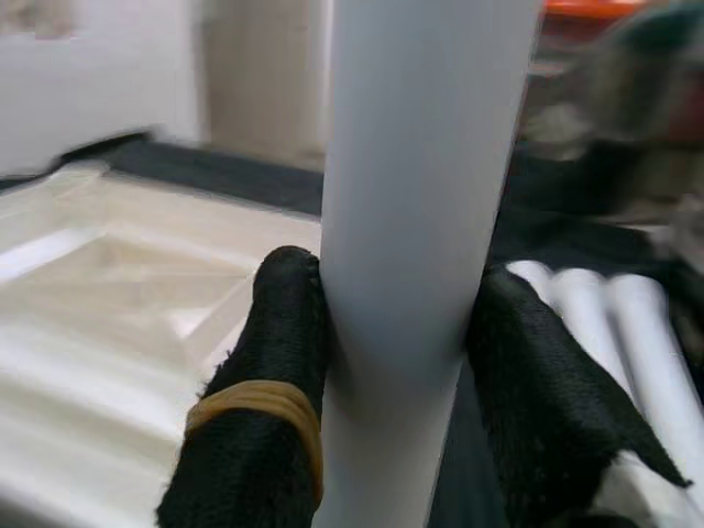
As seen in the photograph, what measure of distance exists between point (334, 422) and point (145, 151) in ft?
2.572

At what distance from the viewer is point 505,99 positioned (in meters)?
0.067

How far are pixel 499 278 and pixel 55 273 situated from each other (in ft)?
1.318

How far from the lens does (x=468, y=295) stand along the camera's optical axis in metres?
0.080

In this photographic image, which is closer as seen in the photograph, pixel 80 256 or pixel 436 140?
pixel 436 140

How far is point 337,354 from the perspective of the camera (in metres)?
0.084

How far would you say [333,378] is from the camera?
8.6 cm

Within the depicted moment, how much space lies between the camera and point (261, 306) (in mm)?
75

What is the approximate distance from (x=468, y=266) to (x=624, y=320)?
0.384 m

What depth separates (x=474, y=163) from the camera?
6.9 cm

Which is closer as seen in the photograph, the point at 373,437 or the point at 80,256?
the point at 373,437

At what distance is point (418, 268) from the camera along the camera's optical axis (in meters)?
0.073

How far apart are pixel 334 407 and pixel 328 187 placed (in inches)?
1.70

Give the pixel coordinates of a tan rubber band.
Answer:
(257,395)

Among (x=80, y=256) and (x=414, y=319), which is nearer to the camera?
(x=414, y=319)

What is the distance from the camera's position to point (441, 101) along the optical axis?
6.4cm

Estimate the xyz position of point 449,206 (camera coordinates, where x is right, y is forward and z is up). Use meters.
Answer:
(0.014, 0.070, 0.008)

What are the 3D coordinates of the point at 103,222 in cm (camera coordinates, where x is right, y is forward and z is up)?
(-25.0, 44.3, 3.4)
